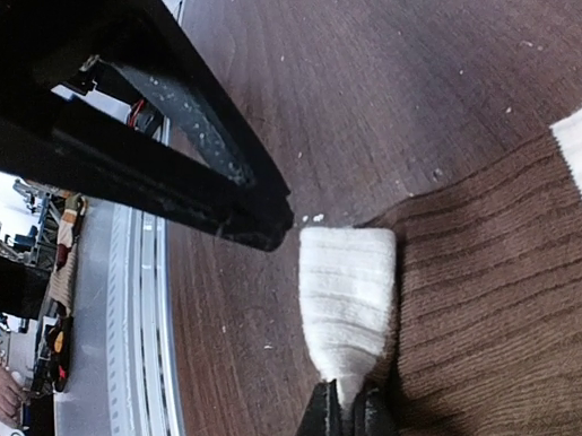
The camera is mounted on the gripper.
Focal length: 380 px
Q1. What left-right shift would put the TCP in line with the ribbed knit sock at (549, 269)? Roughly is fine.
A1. right by 4 centimeters

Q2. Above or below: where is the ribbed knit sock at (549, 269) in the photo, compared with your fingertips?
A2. above

